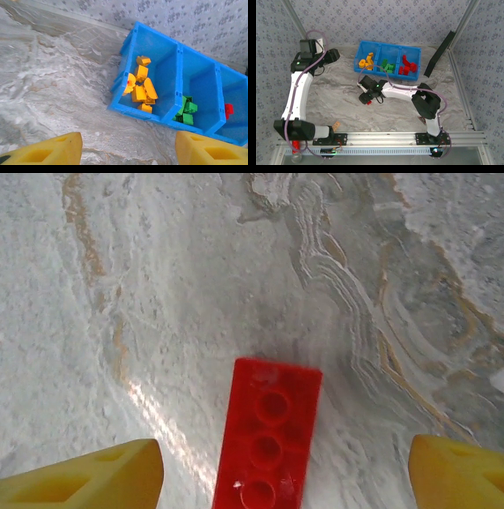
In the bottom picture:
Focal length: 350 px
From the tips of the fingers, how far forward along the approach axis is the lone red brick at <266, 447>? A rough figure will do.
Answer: Measured along the approach axis, the fingertips are short of the lone red brick at <266, 447> by 1 inch.
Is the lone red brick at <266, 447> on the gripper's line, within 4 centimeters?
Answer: Yes.
